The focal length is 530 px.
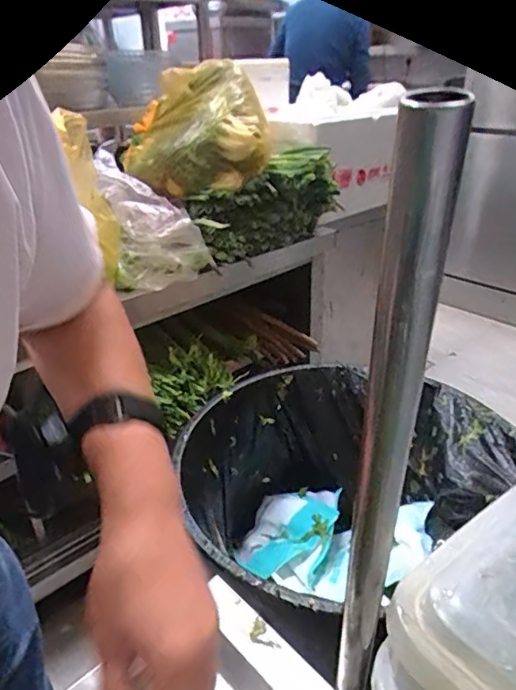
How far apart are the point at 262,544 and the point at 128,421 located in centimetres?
62.8

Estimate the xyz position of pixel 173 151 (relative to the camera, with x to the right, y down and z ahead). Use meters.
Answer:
(-0.188, -0.432, 1.181)

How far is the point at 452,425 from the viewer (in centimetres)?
80.9

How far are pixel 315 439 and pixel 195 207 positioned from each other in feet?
2.023

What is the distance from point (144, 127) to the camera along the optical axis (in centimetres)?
131.9

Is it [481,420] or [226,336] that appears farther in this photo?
[226,336]

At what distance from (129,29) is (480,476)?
6.259ft

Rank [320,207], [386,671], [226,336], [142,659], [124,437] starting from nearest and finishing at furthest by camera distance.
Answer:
[386,671]
[142,659]
[124,437]
[320,207]
[226,336]

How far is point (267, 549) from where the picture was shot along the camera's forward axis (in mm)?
894

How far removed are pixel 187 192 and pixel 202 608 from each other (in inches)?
41.19

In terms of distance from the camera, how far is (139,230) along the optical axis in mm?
1109

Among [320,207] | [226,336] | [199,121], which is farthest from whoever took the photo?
[226,336]

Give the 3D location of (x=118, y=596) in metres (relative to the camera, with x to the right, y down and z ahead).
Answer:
(-0.079, 0.142, 0.300)

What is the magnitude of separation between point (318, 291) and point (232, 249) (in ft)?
2.020

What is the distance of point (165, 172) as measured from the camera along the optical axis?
1.213 m

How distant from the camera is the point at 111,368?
0.386m

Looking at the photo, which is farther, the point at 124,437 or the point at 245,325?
the point at 245,325

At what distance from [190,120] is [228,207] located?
209 millimetres

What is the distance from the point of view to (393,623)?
0.266 m

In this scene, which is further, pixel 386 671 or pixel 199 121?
pixel 199 121

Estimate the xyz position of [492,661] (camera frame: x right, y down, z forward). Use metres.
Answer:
(0.105, 0.141, 0.237)

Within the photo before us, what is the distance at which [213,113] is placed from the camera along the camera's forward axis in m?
1.163

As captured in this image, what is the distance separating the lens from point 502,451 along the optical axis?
0.747 metres
